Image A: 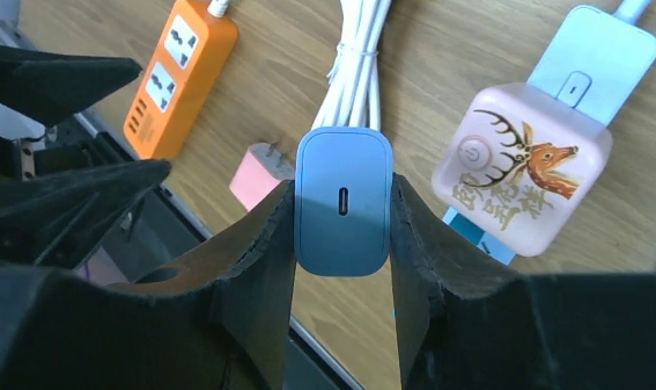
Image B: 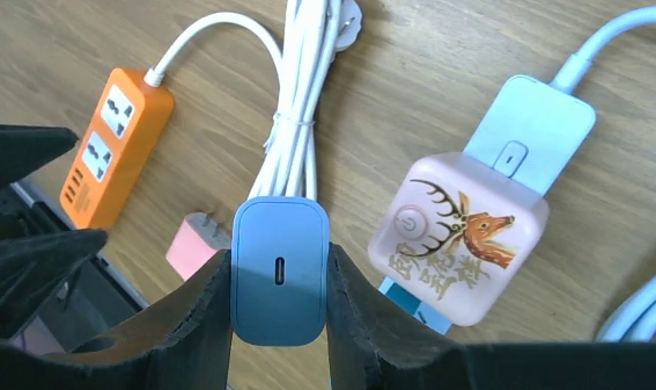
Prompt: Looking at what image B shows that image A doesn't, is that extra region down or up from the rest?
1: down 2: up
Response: 2

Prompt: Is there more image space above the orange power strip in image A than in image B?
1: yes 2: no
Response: 2

